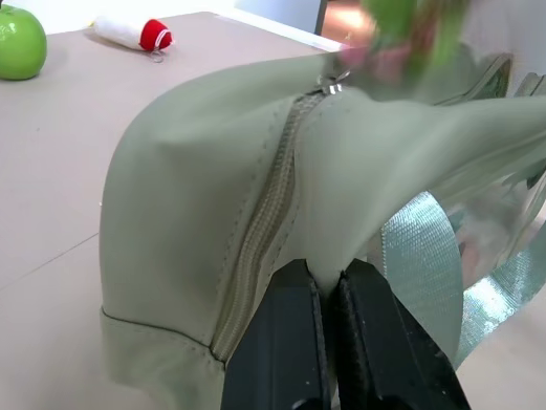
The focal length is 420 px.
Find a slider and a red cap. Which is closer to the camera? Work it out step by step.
Slider: at (335, 86), depth ≈ 11.8 cm
Red cap: at (153, 36), depth ≈ 53.7 cm
Depths: 11.8 < 53.7
Closer: slider
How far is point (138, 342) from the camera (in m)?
0.140
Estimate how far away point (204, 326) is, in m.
0.127
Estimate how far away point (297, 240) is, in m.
0.102
